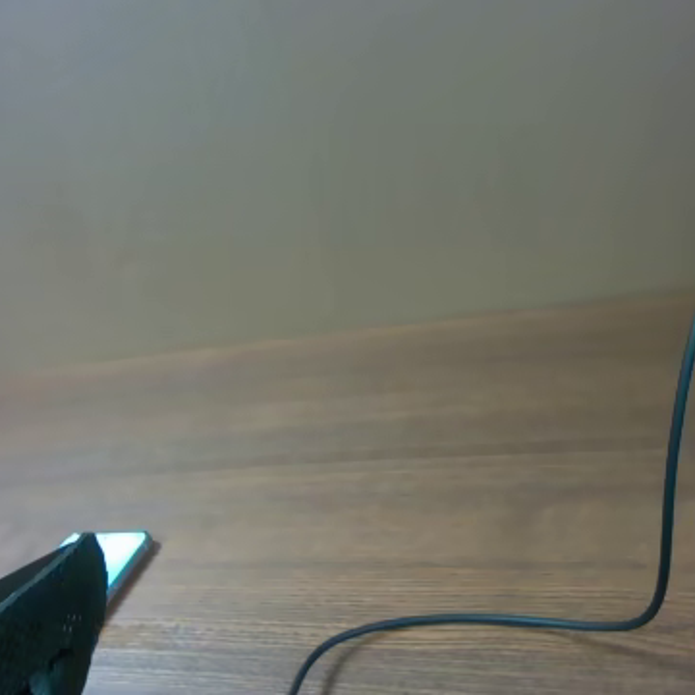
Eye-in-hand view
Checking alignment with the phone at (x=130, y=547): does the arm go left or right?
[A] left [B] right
A
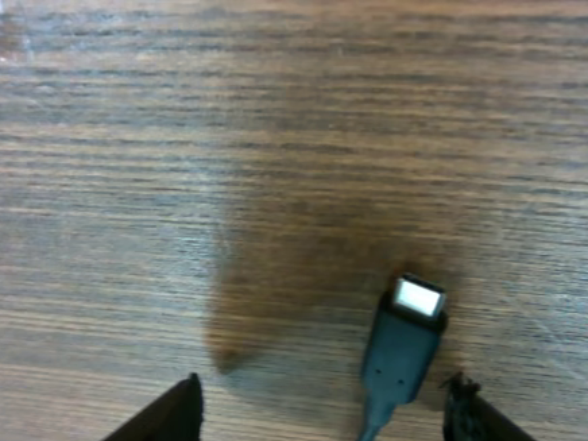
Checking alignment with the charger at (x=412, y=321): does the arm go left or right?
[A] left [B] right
B
